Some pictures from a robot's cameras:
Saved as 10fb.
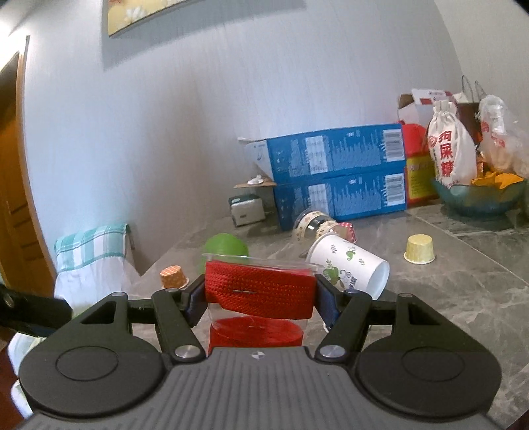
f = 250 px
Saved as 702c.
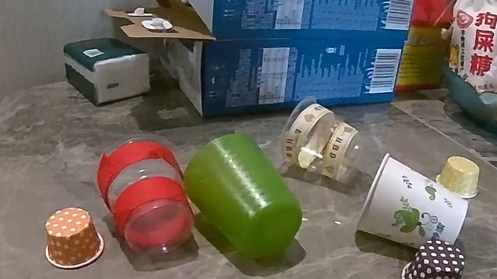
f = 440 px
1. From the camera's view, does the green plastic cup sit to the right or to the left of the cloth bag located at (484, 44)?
left
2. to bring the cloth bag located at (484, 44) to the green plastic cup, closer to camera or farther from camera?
closer
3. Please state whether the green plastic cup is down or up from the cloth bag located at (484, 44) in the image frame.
down
